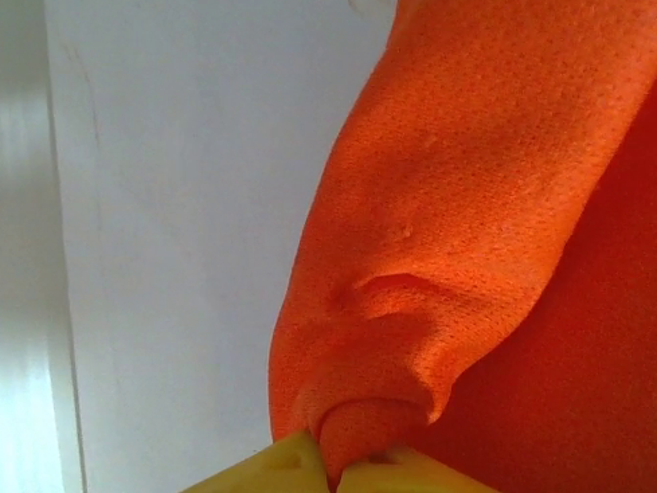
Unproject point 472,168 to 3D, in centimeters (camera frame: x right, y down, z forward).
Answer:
(2.3, -1.2, 8.3)

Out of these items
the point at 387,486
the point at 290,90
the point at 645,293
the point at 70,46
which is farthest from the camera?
the point at 70,46

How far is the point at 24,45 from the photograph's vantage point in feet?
1.13

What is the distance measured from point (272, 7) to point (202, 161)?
0.220 feet

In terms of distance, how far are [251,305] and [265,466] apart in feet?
0.40

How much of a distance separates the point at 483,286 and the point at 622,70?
3.8 cm

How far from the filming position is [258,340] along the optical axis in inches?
7.77

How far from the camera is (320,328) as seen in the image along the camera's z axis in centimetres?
9.4

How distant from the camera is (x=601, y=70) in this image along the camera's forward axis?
79mm

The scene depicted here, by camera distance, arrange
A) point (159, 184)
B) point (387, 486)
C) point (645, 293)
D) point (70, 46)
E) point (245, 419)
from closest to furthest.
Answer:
point (387, 486), point (645, 293), point (245, 419), point (159, 184), point (70, 46)

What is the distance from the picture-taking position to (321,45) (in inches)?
6.28

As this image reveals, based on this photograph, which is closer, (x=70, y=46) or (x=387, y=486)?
(x=387, y=486)

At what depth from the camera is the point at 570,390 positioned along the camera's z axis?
10.1 centimetres

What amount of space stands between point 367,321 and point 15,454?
14.66 inches

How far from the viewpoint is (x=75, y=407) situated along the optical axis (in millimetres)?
365

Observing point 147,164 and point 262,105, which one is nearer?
point 262,105

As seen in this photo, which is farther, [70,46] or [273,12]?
[70,46]

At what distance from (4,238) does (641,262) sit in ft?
1.20

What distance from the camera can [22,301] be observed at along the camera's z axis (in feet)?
1.16

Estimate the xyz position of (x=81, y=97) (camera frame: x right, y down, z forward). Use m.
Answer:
(-0.138, -0.083, 0.296)

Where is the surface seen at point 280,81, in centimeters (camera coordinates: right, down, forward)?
(-1.6, -5.4, 17.5)

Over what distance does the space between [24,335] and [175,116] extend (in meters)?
0.23

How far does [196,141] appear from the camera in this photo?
215 mm
